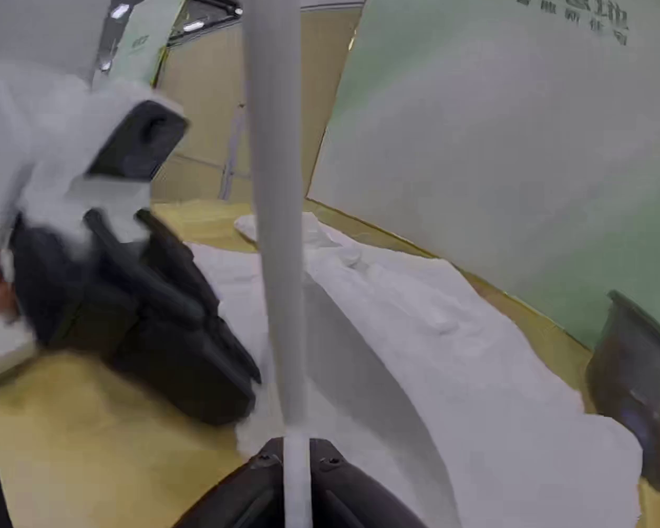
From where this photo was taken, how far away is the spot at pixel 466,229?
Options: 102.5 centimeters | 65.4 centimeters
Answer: 65.4 centimeters
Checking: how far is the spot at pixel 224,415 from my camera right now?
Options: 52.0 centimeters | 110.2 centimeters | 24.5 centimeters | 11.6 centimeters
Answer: 11.6 centimeters
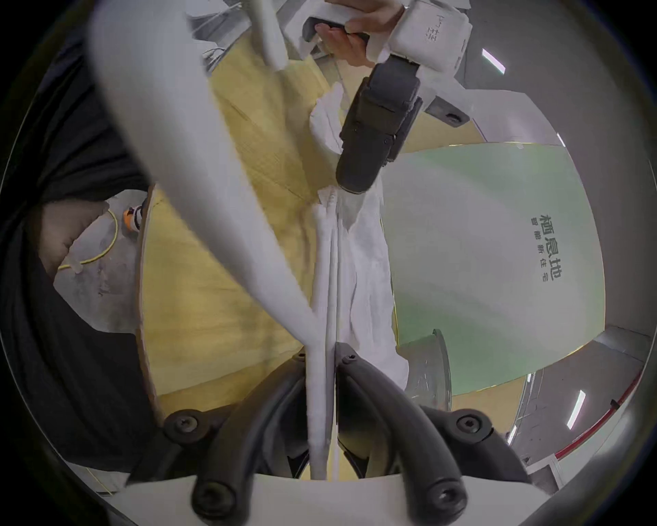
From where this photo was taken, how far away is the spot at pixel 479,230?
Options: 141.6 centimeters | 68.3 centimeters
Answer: 68.3 centimeters
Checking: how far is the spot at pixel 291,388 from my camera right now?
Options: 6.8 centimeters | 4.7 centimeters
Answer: 6.8 centimeters
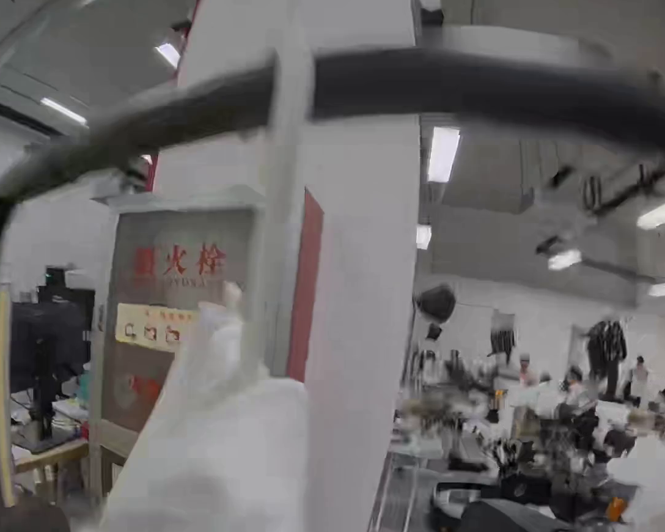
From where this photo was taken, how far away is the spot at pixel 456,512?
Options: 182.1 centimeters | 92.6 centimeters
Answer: 182.1 centimeters
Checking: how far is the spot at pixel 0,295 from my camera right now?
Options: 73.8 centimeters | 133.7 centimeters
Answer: 73.8 centimeters
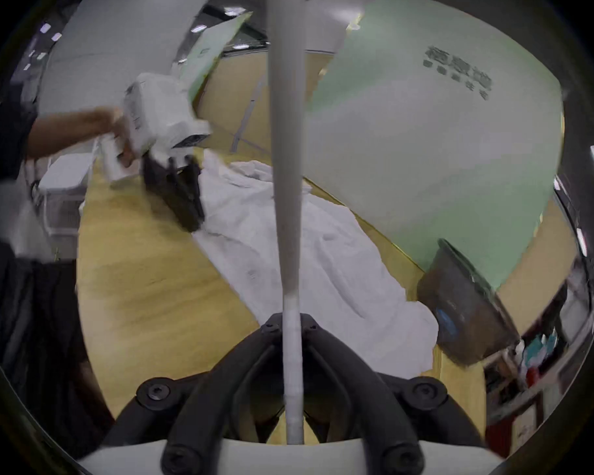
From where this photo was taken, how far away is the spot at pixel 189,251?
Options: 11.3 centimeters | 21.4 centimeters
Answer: 21.4 centimeters
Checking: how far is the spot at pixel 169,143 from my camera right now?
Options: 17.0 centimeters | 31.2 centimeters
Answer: 17.0 centimeters
